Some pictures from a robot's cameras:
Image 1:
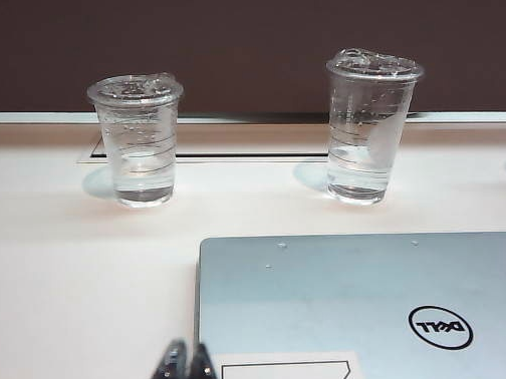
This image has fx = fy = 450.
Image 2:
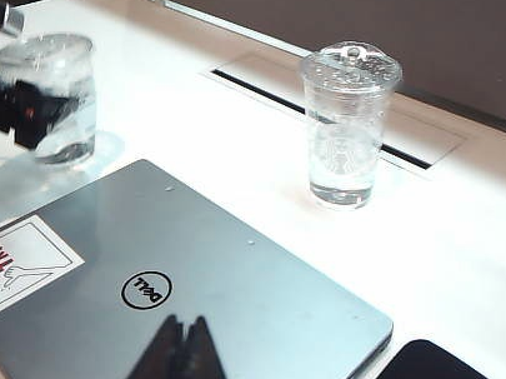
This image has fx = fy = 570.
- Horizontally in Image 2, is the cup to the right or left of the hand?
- right
